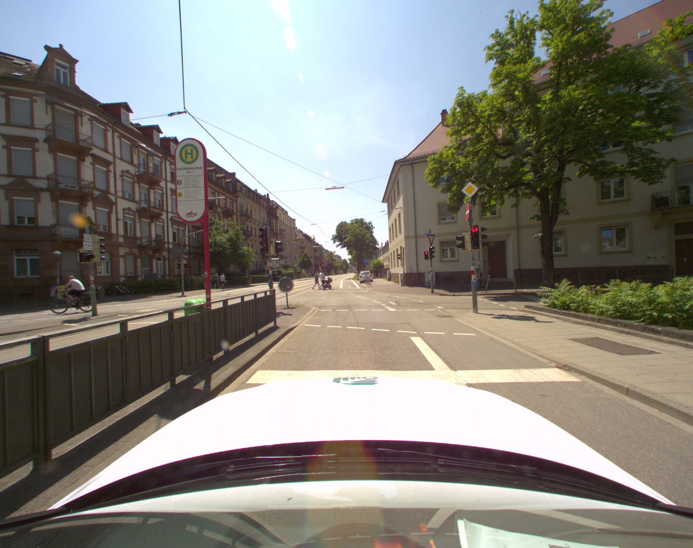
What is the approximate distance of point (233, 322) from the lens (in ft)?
17.2

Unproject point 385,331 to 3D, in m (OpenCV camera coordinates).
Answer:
(1.01, 1.46, 7.15)

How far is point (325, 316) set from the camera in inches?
384

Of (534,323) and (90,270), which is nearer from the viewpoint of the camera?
(534,323)

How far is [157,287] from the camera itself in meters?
26.8

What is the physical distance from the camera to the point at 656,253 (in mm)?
15380

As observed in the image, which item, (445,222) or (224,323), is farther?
(445,222)

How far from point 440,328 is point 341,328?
2.67 meters

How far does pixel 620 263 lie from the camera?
53.6ft

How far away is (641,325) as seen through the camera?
219 inches

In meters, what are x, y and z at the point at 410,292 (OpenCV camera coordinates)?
(4.45, 1.28, 19.39)

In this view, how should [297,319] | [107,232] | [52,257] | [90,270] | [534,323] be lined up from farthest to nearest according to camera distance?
[107,232] > [90,270] > [52,257] > [297,319] > [534,323]

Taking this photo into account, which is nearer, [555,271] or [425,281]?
[555,271]

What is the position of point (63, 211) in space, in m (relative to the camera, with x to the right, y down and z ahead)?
(-21.93, -4.78, 21.95)

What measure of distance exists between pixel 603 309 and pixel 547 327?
1345 mm

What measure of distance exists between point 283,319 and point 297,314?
106cm

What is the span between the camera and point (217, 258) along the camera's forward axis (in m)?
35.7

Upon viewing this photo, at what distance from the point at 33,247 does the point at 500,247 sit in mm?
34615

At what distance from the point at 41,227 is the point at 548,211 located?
34447 millimetres

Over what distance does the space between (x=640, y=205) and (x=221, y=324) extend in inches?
886

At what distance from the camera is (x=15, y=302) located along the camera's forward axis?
2043cm

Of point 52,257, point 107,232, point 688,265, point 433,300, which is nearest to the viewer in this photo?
point 433,300

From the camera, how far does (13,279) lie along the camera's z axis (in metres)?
20.5
